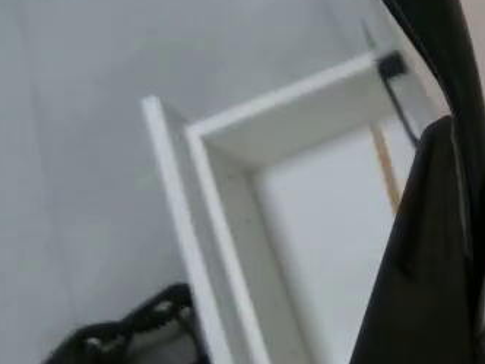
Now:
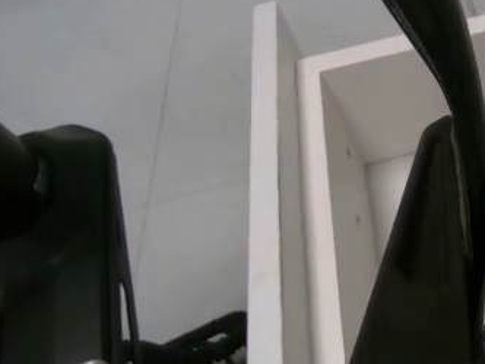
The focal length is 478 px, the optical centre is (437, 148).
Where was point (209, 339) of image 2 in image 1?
[157, 308]
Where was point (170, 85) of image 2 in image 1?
[35, 85]
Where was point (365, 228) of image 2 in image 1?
[257, 224]
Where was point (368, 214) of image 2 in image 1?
[257, 215]
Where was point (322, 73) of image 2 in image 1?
[203, 135]
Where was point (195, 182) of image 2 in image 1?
[95, 177]
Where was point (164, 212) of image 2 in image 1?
[74, 209]
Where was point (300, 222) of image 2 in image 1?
[213, 246]
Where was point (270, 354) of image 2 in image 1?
[216, 325]
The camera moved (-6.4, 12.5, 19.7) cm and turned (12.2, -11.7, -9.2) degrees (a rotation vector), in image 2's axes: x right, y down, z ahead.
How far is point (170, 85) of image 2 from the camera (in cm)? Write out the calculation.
Match in image 1: (35, 85)
Lens distortion: too large to triangulate
Depth ≈ 110.1 cm
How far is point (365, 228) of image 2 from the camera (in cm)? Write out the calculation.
Match in image 1: (257, 224)
Lens distortion: small
With the camera's turn undone = (257, 224) rotated by (-12.2, 11.7, 9.2) degrees = (338, 303)
Disparity in y = 303 − 228 = 75 px
Pixels from centre = 303 − 148 = 155 px
Depth = (focal length × move down − pixels from centre × move ahead) ÷ disparity = (478 × 12.5 − 155 × 19.7) ÷ 75 = (5975 − 3053.5) ÷ 75 = 2921.5 ÷ 75 = 39.0 cm
